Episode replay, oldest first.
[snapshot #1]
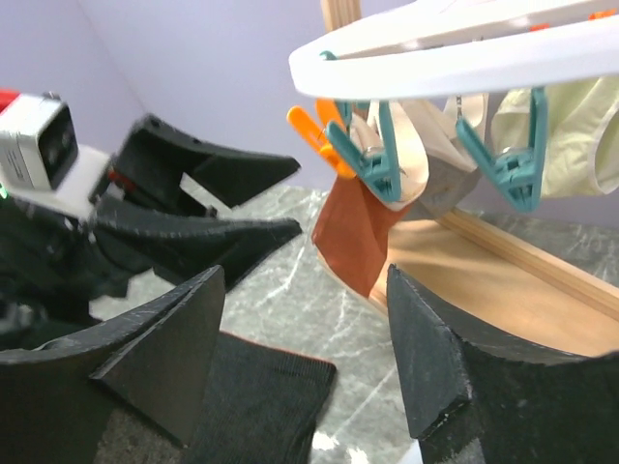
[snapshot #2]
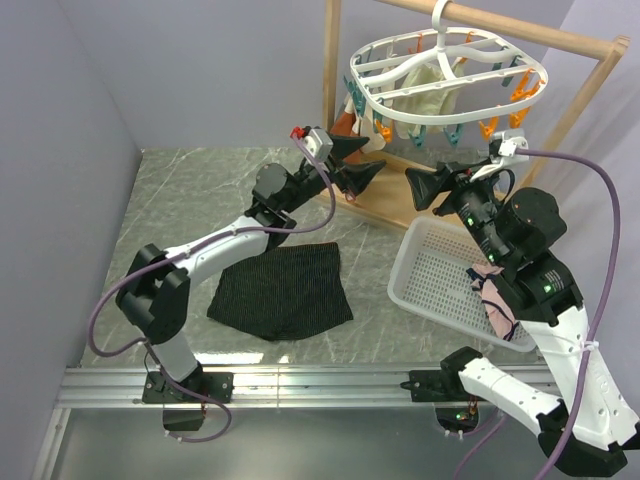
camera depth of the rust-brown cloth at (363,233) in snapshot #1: 46.3 centimeters.
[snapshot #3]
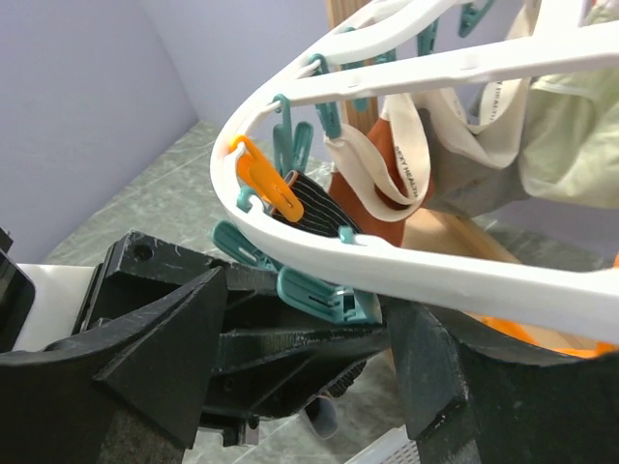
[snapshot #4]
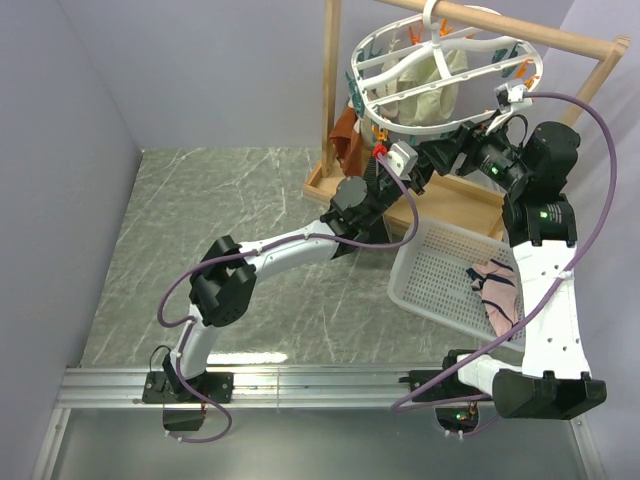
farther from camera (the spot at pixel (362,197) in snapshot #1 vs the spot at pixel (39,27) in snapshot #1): The spot at pixel (39,27) in snapshot #1.
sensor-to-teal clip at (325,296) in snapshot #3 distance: 16.2 centimeters.
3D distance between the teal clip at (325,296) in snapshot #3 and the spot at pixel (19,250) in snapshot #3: 89.0 centimeters.
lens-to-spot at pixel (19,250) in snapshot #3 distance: 79.1 centimeters.
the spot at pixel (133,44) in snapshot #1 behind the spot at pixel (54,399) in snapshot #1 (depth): 74.4 centimeters.
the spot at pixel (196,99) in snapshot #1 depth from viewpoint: 84.4 centimeters.
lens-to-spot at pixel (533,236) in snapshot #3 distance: 62.6 centimeters.
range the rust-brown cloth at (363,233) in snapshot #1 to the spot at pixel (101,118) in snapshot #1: 71.7 centimeters.
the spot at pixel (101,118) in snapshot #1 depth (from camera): 85.2 centimeters.
